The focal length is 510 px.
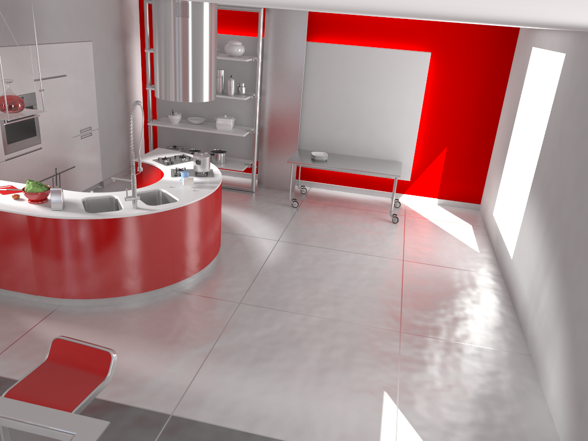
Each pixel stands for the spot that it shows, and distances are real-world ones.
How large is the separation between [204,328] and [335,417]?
4.72 ft

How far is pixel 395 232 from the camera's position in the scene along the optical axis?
6.69 m

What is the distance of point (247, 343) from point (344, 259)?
1.96 m

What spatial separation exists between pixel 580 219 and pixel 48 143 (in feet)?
18.7

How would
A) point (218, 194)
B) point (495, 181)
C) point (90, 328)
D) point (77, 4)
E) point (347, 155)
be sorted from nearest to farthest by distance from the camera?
point (90, 328) < point (218, 194) < point (77, 4) < point (495, 181) < point (347, 155)

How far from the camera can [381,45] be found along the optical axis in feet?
23.6

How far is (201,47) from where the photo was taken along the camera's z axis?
5034mm

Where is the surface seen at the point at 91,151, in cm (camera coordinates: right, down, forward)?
(-281, -95, 708)

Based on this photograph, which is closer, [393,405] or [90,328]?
[393,405]

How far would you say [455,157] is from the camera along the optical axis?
7.53 m

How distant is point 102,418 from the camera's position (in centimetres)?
337

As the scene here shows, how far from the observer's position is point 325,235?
6423 millimetres

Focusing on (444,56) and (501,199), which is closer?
(501,199)

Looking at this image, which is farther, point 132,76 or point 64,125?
point 132,76

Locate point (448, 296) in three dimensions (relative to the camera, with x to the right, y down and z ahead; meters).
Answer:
(1.58, 0.78, 5.21)

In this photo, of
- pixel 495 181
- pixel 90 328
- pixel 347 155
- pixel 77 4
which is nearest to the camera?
pixel 90 328

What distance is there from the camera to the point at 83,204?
15.2 feet

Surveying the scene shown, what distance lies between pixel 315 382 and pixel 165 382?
1.12 m

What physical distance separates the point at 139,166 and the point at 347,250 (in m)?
2.68

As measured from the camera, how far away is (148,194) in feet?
16.2

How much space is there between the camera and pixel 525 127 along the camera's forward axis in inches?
246

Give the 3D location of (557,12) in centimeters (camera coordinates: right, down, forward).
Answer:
(38, -30, 73)

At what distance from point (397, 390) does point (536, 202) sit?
2342mm
